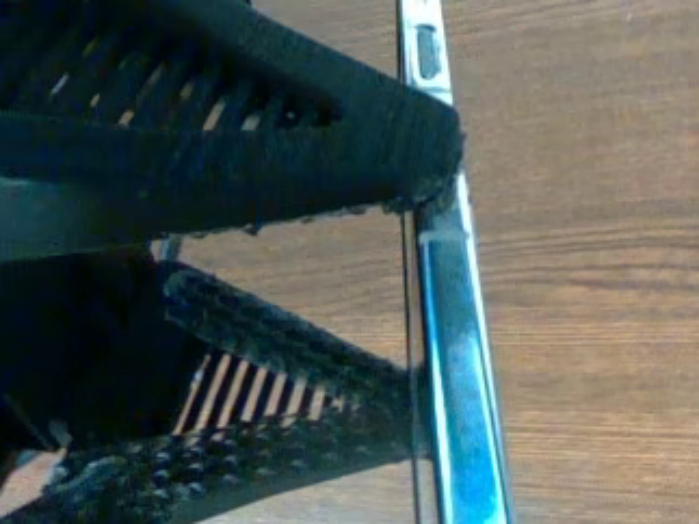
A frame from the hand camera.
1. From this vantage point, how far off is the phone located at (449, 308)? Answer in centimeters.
Approximately 8 cm
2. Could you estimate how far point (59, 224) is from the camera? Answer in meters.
Approximately 0.08 m
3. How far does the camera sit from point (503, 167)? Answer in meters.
Approximately 0.39 m
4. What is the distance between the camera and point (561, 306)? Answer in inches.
Approximately 14 in
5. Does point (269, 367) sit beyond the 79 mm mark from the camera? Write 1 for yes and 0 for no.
1
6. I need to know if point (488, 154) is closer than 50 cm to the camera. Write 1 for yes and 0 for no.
1
